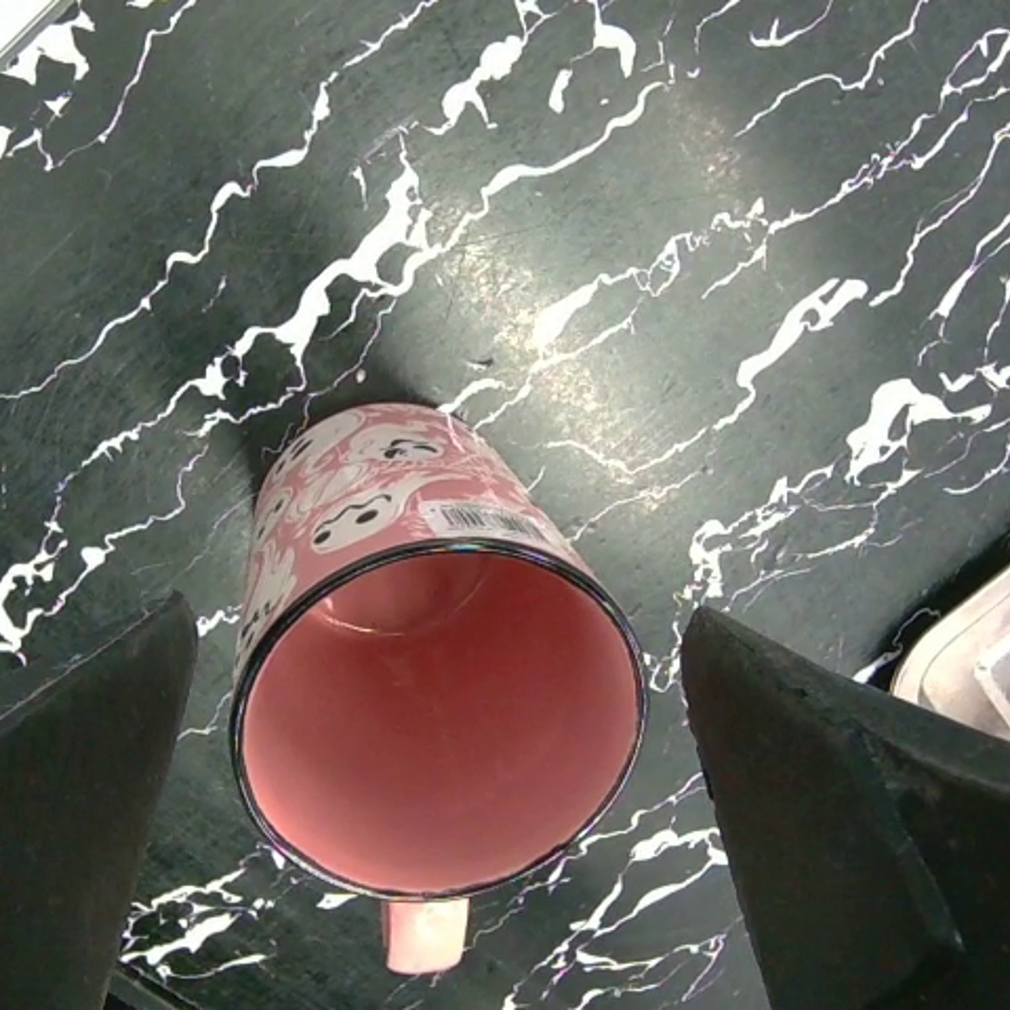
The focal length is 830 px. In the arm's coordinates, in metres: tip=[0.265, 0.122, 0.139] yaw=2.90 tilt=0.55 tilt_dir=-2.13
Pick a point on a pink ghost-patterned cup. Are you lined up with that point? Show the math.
Pink ghost-patterned cup: pixel (438, 720)
Where the gripper would land: (368, 439)
Gap right in the image ≈ 0.011 m
Gap up in the image ≈ -0.067 m
Image right, in the arm's axes = (cos(yaw), sin(yaw)) = (cos(2.90), sin(2.90)) = (-0.971, 0.239)
Image up, in the arm's axes = (-sin(yaw), cos(yaw)) = (-0.239, -0.971)
Move = gap right * image right + gap up * image up = 0.011 * (-0.971, 0.239) + (-0.067) * (-0.239, -0.971) = (0.005, 0.068) m
New position = tip + move = (0.265, 0.122) + (0.005, 0.068) = (0.270, 0.190) m
Distance to move = sqrt(0.005^2 + 0.068^2) = 0.068 m
Lined up (within 0.02 m)? 0.068 >= 0.02, so no
